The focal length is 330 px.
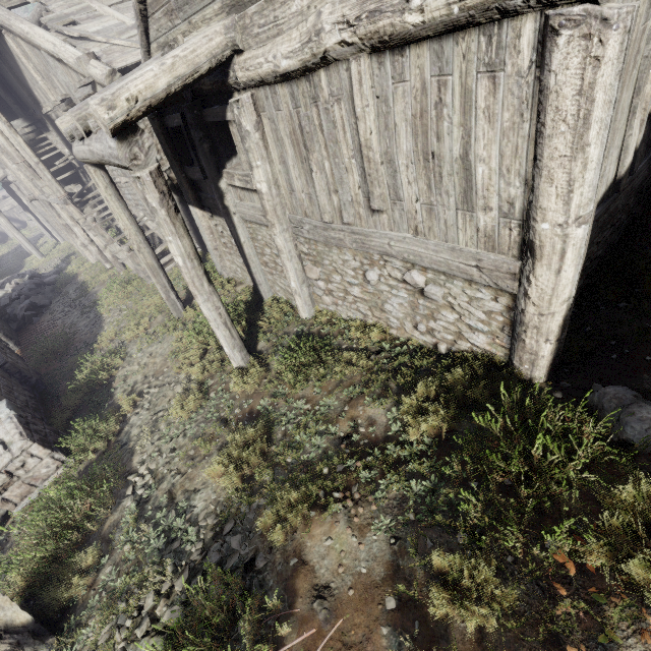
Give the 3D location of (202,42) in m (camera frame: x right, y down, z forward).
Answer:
(-1.78, -4.12, 4.73)

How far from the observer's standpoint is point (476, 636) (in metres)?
2.52

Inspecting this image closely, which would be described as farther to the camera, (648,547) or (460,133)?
(460,133)

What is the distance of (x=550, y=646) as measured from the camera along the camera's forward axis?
7.59 feet

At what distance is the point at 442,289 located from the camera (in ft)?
15.0

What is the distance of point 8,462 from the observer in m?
6.74

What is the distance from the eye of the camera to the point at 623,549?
8.05ft

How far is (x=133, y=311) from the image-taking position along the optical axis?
494 inches

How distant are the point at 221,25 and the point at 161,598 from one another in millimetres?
7911

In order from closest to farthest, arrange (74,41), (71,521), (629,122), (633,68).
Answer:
(633,68)
(629,122)
(71,521)
(74,41)

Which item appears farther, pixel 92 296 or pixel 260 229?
pixel 92 296

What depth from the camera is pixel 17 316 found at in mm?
16797

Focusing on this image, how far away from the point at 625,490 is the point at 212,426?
603cm

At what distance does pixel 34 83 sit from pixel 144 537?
17731 mm

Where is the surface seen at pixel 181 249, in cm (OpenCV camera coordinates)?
(-245, -129, 554)

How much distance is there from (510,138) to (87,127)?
6.88 m

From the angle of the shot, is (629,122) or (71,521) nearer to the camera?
(629,122)

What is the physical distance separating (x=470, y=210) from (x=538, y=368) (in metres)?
2.12

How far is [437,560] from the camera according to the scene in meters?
2.93

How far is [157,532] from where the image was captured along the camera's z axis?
501 centimetres

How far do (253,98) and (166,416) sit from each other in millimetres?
6524

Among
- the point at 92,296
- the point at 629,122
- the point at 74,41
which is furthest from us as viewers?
the point at 92,296

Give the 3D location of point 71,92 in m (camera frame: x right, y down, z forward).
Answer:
(-8.87, -8.16, 11.38)
